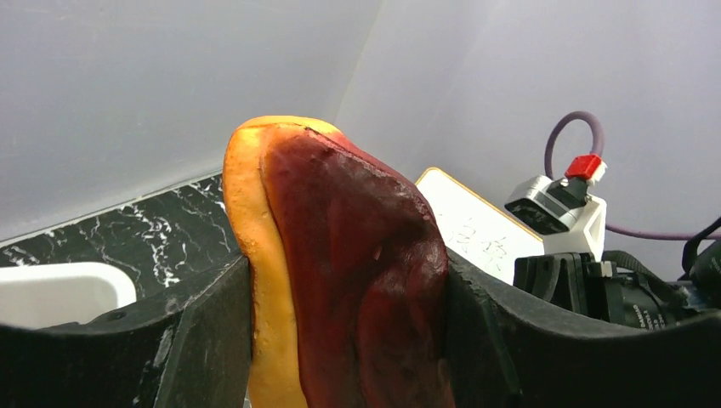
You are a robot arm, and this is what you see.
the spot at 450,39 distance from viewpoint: 75.9 cm
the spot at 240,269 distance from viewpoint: 11.8 cm
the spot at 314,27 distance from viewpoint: 70.3 cm
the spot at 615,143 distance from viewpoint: 65.0 cm
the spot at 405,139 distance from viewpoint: 90.0 cm
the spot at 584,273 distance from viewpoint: 23.3 cm
